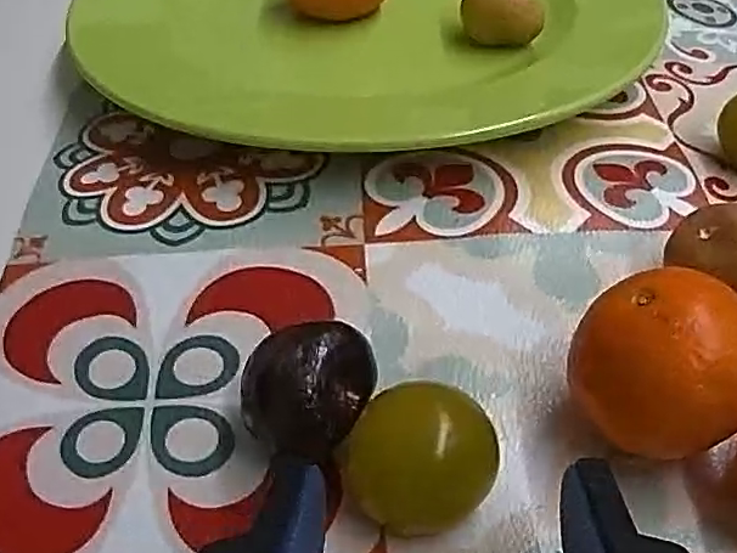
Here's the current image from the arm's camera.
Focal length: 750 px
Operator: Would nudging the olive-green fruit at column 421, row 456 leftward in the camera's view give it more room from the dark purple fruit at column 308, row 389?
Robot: no
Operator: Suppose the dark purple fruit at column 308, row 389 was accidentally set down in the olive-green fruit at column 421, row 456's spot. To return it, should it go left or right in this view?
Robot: left
